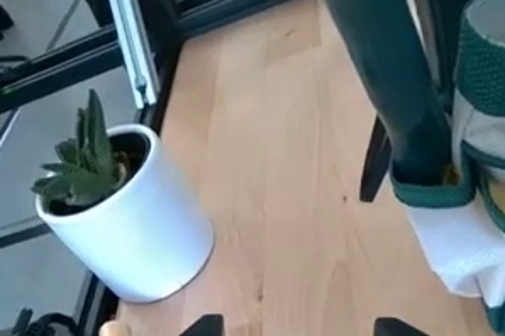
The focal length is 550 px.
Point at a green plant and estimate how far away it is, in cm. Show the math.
Position in the image: (88, 175)
Opposite edges: (61, 142), (123, 182)
Span in pixels = sqrt((123 - 61)^2 + (182 - 142)^2) = 74 px
Real span: about 4.0 cm
Distance = focal length * real span / span in pixels = 550 * 4.0 / 74 = 29.7 cm
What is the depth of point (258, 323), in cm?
27.6
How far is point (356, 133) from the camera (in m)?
0.346
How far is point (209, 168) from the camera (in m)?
0.385
